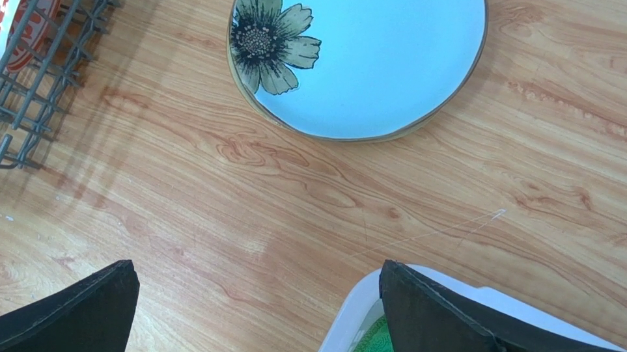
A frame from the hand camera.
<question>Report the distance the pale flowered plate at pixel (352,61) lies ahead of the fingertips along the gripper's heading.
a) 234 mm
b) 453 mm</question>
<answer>a) 234 mm</answer>
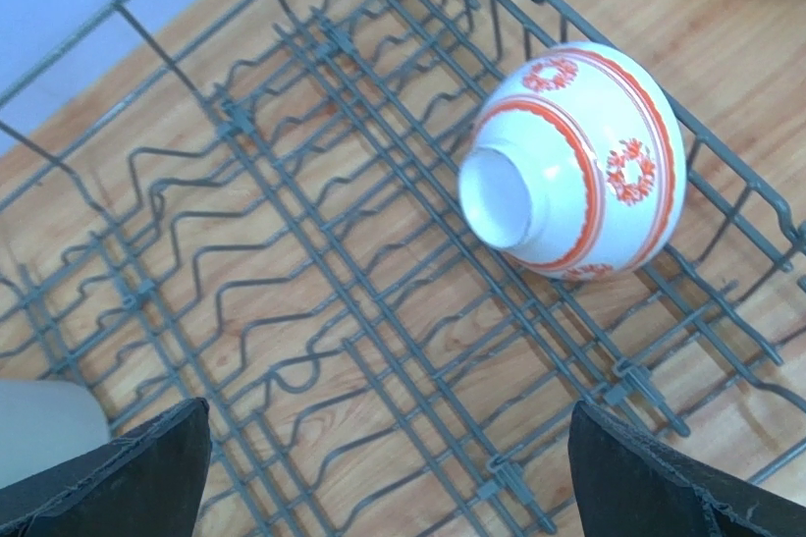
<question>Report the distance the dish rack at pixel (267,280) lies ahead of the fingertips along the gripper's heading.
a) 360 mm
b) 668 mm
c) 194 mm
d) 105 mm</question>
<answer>c) 194 mm</answer>
